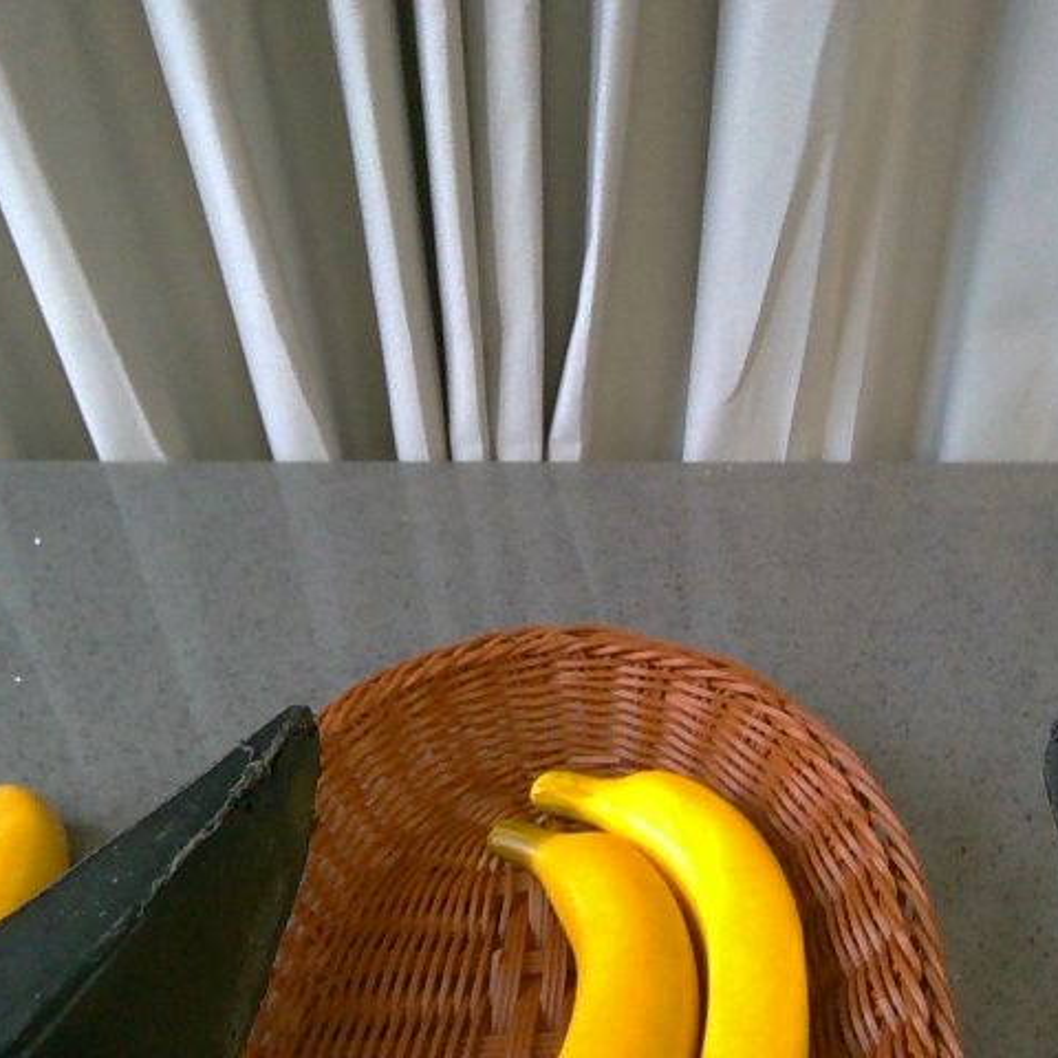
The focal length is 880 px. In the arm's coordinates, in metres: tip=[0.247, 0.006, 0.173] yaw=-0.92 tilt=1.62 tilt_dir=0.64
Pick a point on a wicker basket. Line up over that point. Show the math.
Wicker basket: pixel (422, 948)
Spot straight below the gripper: below the image
Error right in the image ~ -0.085 m
Error up in the image ~ 0.141 m
Image right, in the arm's axes = (cos(yaw), sin(yaw)) = (cos(-0.92), sin(-0.92)) = (0.606, -0.796)
Image up, in the arm's axes = (-sin(yaw), cos(yaw)) = (0.796, 0.606)
Move = error right * image right + error up * image up = -0.085 * (0.606, -0.796) + 0.141 * (0.796, 0.606) = (0.061, 0.153) m
Goal = tip + move = (0.247, 0.006) + (0.061, 0.153) = (0.308, 0.159) m
Distance to move = sqrt(0.061**2 + 0.153**2) = 0.165 m
Lined up before the move (within 0.02 m)? 0.165 >= 0.02, so no
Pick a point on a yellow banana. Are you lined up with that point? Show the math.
Yellow banana: pixel (706, 847)
Spot straight below the gripper: below the image
Error right in the image ~ 0.022 m
Error up in the image ~ 0.152 m
Image right, in the arm's axes = (cos(yaw), sin(yaw)) = (cos(-0.92), sin(-0.92)) = (0.606, -0.796)
Image up, in the arm's axes = (-sin(yaw), cos(yaw)) = (0.796, 0.606)
Move = error right * image right + error up * image up = 0.022 * (0.606, -0.796) + 0.152 * (0.796, 0.606) = (0.134, 0.075) m
Goal = tip + move = (0.247, 0.006) + (0.134, 0.075) = (0.381, 0.081) m
Distance to move = sqrt(0.134**2 + 0.075**2) = 0.154 m
Lined up (within 0.02 m)? 0.154 >= 0.02, so no
